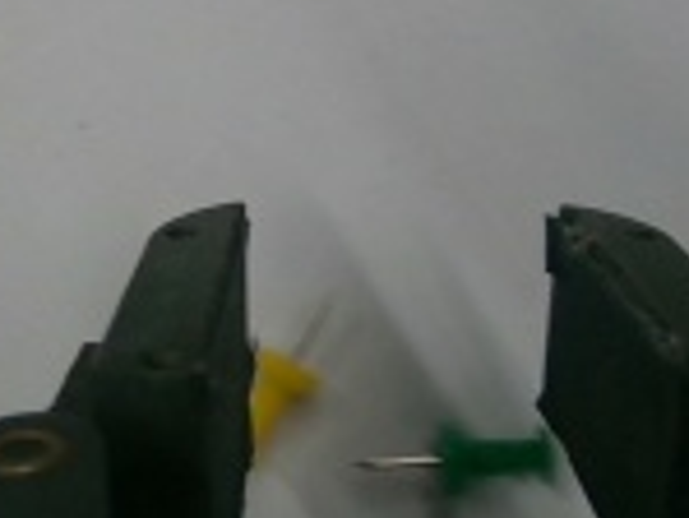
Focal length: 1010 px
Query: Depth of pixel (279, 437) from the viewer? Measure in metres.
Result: 0.123 m
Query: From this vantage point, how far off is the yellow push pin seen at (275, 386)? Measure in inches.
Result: 4.9 in
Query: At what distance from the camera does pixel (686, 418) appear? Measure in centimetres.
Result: 7.2 cm
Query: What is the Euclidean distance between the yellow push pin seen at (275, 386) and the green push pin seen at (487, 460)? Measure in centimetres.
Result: 2.7 cm
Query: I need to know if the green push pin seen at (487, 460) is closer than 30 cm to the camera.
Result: yep
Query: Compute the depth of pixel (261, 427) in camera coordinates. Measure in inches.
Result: 4.8 in
